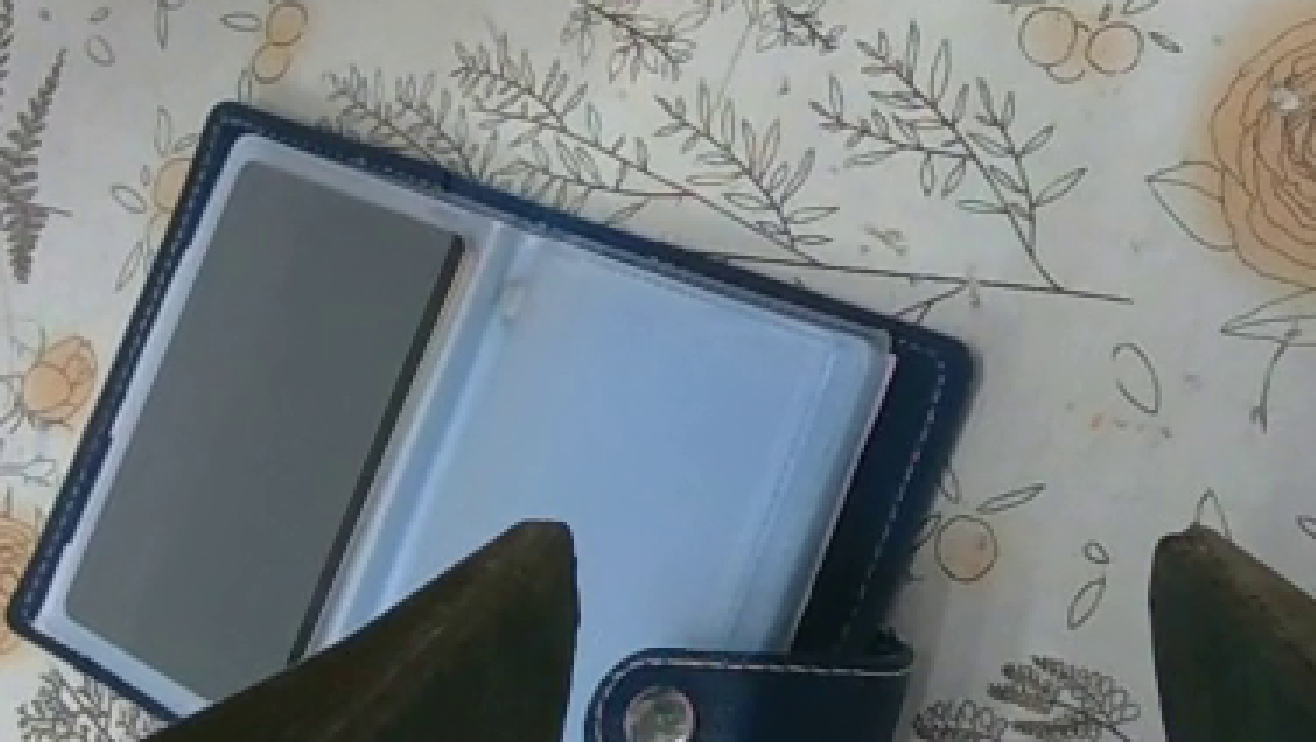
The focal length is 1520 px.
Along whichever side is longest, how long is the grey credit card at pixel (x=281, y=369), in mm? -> The longest visible dimension of the grey credit card at pixel (x=281, y=369) is 86mm.
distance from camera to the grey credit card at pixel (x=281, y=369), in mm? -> Measured from the camera, the grey credit card at pixel (x=281, y=369) is 254mm away.
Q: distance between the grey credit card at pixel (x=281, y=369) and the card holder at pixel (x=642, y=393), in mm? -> Taking depth into account, the grey credit card at pixel (x=281, y=369) and the card holder at pixel (x=642, y=393) are 70mm apart.
